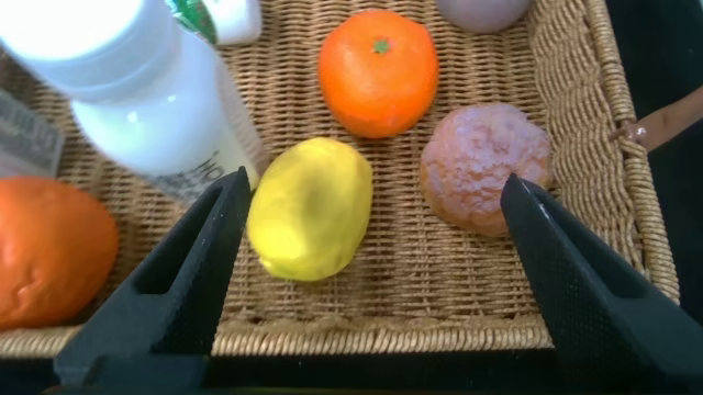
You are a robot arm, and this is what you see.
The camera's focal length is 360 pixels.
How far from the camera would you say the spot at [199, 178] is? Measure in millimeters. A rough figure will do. 144 millimeters, roughly.
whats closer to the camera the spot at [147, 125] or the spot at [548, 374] the spot at [147, 125]
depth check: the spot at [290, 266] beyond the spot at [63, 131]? no
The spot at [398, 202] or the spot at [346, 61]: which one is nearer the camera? The spot at [346, 61], it seems.
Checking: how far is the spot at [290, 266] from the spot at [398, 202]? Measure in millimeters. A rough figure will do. Roughly 94 millimeters.
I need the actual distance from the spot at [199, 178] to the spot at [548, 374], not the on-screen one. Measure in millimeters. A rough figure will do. It comes to 221 millimeters.
